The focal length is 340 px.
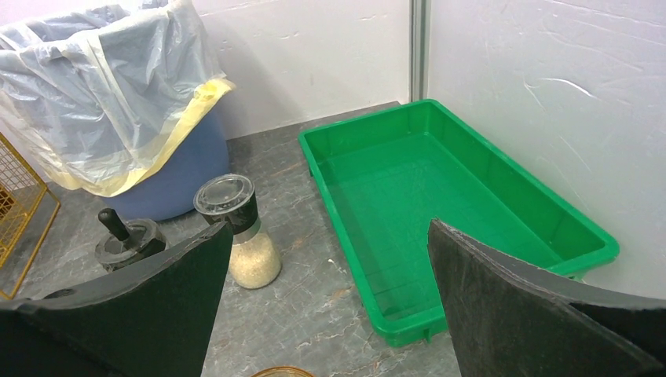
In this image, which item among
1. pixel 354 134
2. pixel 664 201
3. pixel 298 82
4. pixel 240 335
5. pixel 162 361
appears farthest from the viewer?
pixel 298 82

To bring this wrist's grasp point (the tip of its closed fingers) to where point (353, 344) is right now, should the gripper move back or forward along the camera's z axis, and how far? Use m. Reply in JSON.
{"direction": "forward", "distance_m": 0.192}

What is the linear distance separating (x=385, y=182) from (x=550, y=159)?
0.22 metres

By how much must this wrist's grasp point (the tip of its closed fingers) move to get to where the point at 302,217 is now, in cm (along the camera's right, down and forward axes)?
(-4.0, 2.3, 34.5)

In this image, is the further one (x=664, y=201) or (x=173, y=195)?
(x=173, y=195)

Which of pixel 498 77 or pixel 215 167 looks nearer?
pixel 498 77

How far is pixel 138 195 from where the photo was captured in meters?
0.46

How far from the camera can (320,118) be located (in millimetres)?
729

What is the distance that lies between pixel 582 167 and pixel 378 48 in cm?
43.8

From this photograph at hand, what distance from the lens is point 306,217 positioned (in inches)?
19.43

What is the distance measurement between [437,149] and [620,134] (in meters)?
0.27

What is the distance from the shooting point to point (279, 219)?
1.634ft

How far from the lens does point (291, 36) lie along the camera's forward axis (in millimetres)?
622

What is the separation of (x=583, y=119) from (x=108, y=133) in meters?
0.52

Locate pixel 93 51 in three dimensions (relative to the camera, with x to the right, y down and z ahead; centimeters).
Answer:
(-23.5, -13.6, 33.2)

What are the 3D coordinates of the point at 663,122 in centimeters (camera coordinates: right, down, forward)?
(27.2, -5.4, 27.6)

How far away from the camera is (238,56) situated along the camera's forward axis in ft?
2.04

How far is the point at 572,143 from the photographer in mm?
368

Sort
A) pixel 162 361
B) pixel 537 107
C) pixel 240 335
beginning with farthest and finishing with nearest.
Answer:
pixel 537 107
pixel 240 335
pixel 162 361

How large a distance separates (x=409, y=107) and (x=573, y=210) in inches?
12.07

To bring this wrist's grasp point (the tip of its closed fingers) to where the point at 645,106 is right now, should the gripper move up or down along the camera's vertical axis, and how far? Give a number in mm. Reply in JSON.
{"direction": "up", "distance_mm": 88}

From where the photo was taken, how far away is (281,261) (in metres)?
0.43

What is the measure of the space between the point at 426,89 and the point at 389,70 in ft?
0.29

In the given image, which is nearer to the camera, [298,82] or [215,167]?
[215,167]

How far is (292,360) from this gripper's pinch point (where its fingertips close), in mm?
246

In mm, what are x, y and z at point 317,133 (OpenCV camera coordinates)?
(-23, -93, 564)

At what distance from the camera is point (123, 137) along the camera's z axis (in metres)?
0.39
